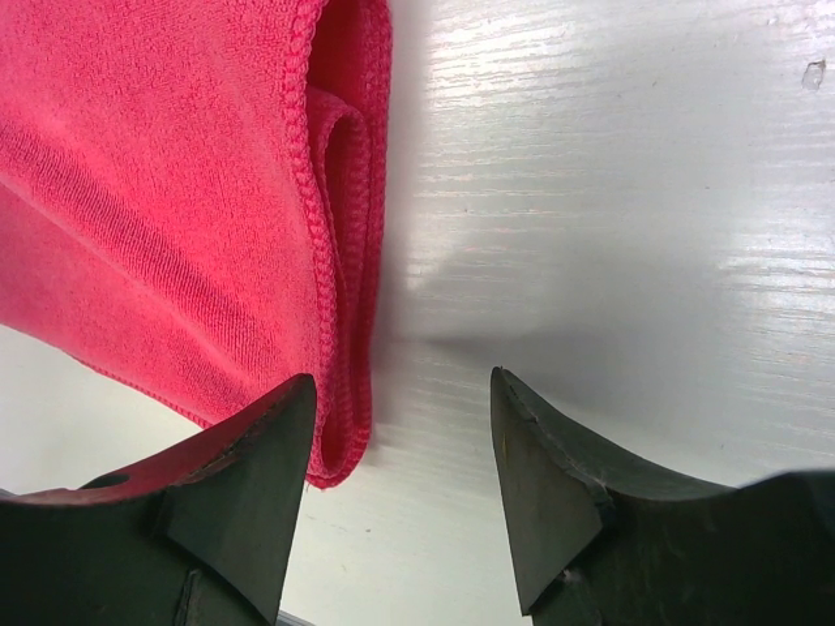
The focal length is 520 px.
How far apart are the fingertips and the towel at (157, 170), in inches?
roughly 4.1 in
